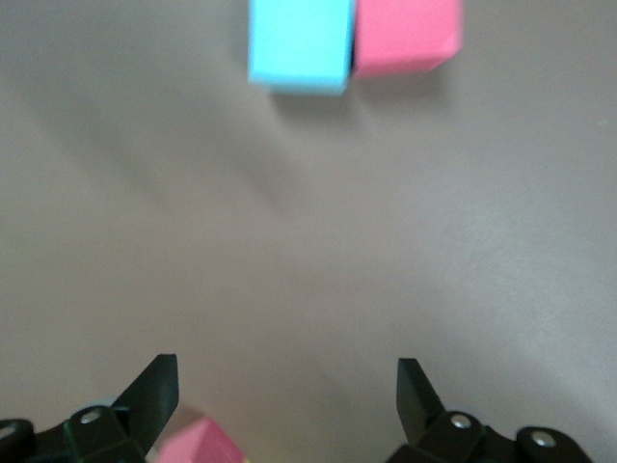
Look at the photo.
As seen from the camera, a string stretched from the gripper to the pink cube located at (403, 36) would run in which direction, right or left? Right
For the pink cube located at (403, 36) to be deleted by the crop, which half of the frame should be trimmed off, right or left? Right
